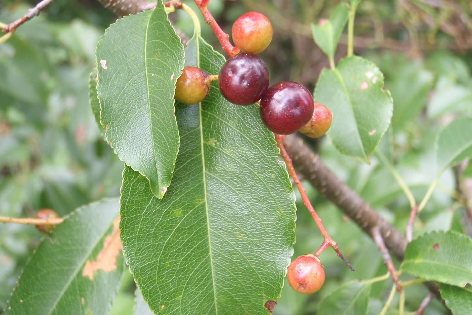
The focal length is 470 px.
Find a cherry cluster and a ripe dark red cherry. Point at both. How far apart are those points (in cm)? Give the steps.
Cherry cluster: pixel (254, 83), depth ~ 7.4 cm
Ripe dark red cherry: pixel (286, 107), depth ~ 7.4 cm
Offset across the image ~ 0.6 cm
Depth offset = 7.4 - 7.4 = 0.0 cm
Straight-line distance = sqrt(offset across the image**2 + depth offset**2) = sqrt(0.6**2 + 0.0**2) = 0.6 cm
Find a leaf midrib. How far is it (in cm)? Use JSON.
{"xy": [148, 104], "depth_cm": 7.7}
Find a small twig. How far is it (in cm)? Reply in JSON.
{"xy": [308, 203], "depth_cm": 7.7}
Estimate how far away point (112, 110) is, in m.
0.08
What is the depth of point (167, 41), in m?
0.08
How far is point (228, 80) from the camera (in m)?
0.07
